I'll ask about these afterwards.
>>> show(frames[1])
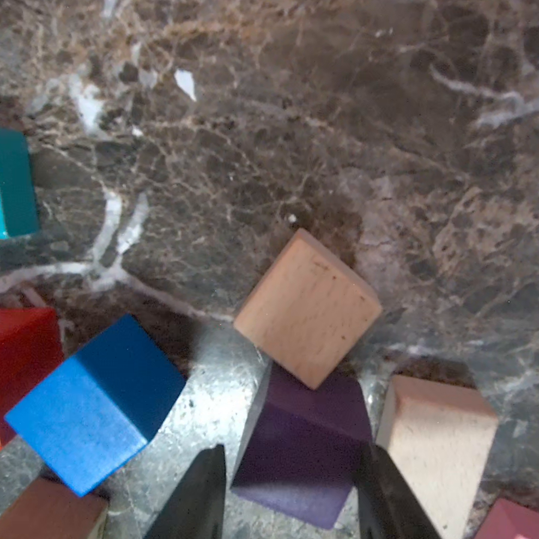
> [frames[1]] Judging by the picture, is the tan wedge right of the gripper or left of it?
right
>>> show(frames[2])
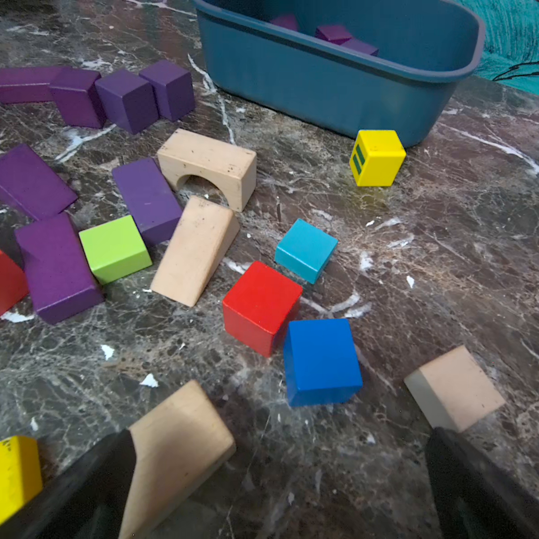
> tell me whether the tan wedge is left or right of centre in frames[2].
left
